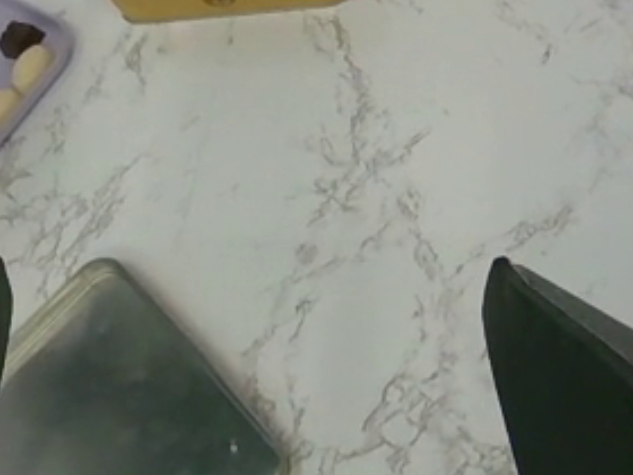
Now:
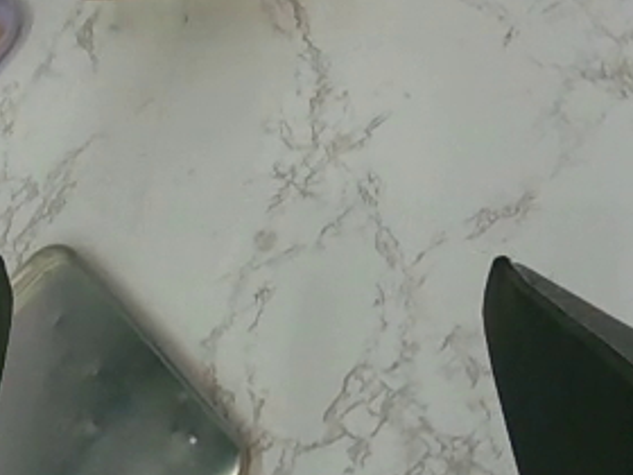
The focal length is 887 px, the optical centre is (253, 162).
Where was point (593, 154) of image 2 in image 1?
[632, 168]
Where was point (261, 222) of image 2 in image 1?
[302, 236]
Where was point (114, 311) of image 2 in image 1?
[158, 322]
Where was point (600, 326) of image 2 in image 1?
on the gripper
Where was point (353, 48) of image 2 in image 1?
[394, 68]
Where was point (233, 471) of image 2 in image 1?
out of view
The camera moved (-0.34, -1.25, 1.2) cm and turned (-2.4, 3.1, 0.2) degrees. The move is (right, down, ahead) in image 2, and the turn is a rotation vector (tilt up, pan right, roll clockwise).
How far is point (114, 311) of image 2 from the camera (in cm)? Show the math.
Match in image 1: (158, 322)
Lens distortion: small
Without the rotation = (158, 322) rotated by (2.4, -3.1, -0.2) degrees = (110, 285)
Disparity in y = 285 - 311 = -26 px
Pixels from centre = 285 - 162 = 123 px
Depth = (focal length × move down - pixels from centre × move ahead) / disparity = (887 × (-1.25) - 123 × 1.2) / (-26) = (-1108.75 - 147.6) / (-26) = -1256.35 / (-26) = 48.3 cm
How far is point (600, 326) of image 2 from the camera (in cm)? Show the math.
Match in image 1: it moves with the camera, so can't triangulate
Estimated depth ≈ 11.1 cm
